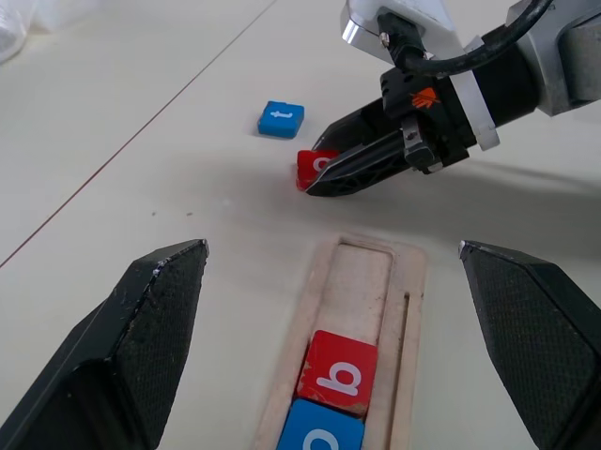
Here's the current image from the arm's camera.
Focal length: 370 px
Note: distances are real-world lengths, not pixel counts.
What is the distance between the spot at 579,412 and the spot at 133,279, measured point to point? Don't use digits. Eight centimetres
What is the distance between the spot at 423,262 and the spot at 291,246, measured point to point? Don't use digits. Seven centimetres
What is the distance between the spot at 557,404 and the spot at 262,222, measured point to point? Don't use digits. Eighteen centimetres
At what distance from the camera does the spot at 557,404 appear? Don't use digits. Six centimetres
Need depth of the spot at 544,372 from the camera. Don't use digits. Seven centimetres
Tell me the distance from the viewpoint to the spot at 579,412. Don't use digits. Six centimetres
